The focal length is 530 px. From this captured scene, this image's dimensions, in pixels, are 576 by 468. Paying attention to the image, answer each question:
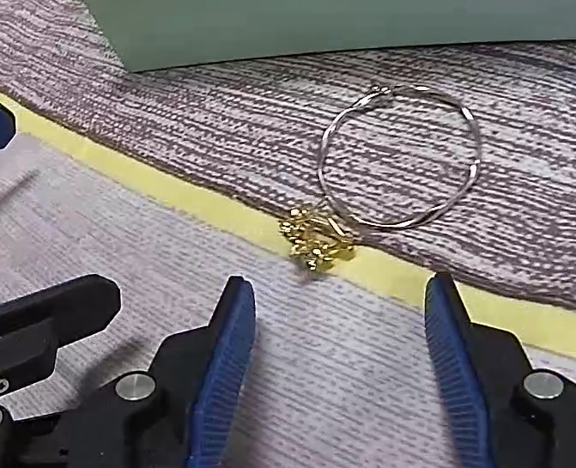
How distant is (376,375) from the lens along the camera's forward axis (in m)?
0.120

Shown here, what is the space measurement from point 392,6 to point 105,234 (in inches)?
4.80

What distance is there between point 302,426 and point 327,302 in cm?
3.3

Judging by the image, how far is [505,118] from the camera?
0.149 m

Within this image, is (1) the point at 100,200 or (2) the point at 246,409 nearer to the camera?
(2) the point at 246,409

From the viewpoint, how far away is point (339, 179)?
0.155 metres

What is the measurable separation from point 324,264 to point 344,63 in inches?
3.20

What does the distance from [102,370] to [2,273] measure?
2.41 inches

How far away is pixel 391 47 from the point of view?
0.179 m

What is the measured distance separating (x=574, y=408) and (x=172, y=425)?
0.062 m

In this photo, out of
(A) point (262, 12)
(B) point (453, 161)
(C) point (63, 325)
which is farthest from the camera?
(A) point (262, 12)

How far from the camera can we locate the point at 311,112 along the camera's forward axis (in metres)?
0.172

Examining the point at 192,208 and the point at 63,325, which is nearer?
the point at 63,325

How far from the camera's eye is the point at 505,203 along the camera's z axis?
134 mm

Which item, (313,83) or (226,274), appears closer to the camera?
(226,274)

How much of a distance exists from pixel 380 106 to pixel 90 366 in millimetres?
121

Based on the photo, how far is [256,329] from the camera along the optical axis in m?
0.136

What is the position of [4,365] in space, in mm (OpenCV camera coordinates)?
(-62, 31, 102)

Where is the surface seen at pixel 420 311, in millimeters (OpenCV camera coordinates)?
(32, 19, 126)

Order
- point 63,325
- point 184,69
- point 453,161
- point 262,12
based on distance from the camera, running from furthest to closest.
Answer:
point 184,69, point 262,12, point 453,161, point 63,325

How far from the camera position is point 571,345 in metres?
0.108

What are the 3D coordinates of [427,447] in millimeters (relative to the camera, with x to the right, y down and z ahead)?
(29, 48, 107)

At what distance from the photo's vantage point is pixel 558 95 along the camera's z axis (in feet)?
0.483
